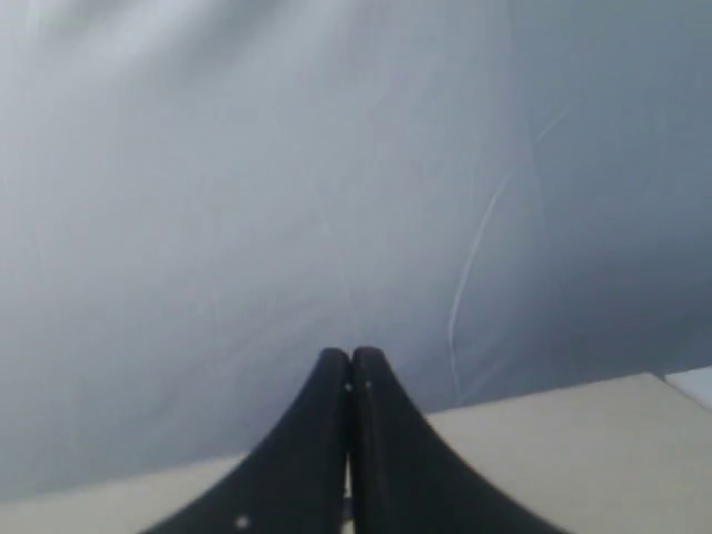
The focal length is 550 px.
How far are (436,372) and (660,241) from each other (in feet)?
1.31

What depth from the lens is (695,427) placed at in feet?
1.95

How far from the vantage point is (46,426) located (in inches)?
34.09

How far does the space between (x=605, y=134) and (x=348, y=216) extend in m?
0.40

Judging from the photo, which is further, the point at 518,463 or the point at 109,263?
the point at 109,263

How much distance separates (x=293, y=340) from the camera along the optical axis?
870 mm

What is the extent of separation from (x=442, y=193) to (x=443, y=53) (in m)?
0.20

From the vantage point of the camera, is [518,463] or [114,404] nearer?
[518,463]

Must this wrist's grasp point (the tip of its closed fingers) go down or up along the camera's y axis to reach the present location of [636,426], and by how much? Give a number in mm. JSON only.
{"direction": "down", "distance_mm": 171}

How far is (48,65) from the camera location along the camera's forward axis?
74.3 centimetres

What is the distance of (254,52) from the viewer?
2.504 feet

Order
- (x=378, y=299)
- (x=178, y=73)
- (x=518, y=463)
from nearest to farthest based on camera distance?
(x=518, y=463)
(x=178, y=73)
(x=378, y=299)

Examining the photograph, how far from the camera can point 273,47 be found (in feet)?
2.50

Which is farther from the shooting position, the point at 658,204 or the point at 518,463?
the point at 658,204

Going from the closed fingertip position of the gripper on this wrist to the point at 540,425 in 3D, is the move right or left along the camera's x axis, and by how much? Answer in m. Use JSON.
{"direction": "right", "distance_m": 0.222}

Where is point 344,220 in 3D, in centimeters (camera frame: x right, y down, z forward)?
(-1.5, -3.7, 82.3)

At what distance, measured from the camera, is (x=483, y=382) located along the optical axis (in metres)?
0.90

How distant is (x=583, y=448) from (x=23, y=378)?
31.28 inches

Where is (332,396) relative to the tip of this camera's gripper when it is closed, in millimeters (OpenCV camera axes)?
(-3, -6, -27)

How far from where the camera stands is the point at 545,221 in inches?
33.12

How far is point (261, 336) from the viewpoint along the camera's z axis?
86.4 centimetres

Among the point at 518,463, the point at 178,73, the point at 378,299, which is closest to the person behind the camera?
the point at 518,463

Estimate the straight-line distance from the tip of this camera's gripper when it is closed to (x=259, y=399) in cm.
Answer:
81.3

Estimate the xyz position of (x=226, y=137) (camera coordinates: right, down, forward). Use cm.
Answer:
(-18.2, -15.3, 78.1)

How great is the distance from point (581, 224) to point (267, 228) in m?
0.48

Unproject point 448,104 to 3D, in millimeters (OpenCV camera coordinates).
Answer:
(136, -203, 790)

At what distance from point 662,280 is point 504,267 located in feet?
0.82
